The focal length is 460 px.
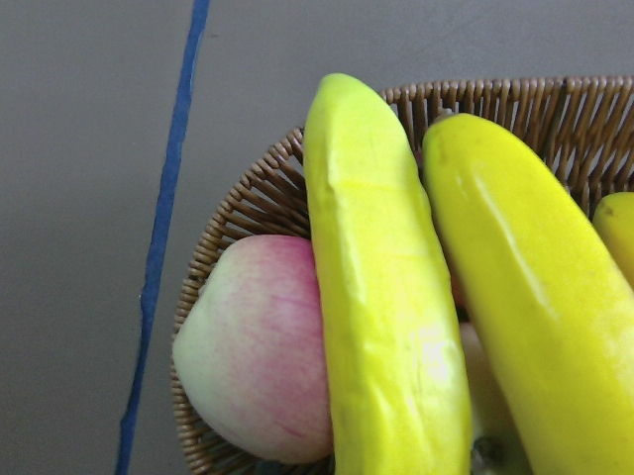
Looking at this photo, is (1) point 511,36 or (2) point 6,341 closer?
(1) point 511,36

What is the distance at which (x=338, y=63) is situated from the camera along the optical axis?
0.818 ft

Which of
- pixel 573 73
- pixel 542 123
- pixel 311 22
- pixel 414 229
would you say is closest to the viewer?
pixel 414 229

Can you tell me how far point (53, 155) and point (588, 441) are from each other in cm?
29.3

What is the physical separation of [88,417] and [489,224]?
23.9 cm

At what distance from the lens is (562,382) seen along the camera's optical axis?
0.344 feet

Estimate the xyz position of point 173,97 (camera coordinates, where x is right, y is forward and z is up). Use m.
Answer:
(-0.083, 0.264, 0.080)

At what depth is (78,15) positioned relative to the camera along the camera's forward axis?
0.280 m

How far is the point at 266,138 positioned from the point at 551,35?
15.6 cm

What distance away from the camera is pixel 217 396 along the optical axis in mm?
152

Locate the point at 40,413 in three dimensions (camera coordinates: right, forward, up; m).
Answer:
(-0.157, 0.257, -0.100)

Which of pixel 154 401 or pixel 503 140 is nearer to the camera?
pixel 503 140

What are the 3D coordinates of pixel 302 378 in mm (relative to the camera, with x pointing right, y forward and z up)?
(-5, 143, -45)

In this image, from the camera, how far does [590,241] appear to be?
0.116 m

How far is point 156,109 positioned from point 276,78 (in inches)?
2.87

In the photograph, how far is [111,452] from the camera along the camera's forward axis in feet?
0.813

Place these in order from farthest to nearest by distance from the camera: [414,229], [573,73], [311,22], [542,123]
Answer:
1. [311,22]
2. [573,73]
3. [542,123]
4. [414,229]

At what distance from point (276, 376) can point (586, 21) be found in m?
0.230

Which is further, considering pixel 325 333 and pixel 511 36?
pixel 511 36

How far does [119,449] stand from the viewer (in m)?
0.247

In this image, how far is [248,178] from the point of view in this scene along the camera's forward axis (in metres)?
0.204

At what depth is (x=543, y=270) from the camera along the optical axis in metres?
0.113

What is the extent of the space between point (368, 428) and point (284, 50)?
209 mm
